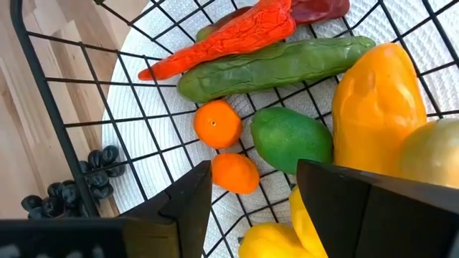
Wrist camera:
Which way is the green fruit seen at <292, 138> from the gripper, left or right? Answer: right
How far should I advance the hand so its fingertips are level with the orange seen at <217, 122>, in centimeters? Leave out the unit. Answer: 8.7
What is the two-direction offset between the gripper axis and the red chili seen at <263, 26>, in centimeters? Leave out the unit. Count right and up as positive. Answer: [0.9, 6.6]
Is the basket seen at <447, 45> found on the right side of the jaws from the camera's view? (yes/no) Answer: yes
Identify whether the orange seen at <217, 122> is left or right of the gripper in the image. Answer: left
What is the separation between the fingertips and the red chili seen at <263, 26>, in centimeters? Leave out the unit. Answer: 10.0
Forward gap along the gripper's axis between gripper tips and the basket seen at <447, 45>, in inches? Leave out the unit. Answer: 1.9
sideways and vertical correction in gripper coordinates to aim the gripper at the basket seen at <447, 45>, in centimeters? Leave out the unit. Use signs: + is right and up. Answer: [11.3, 5.4]
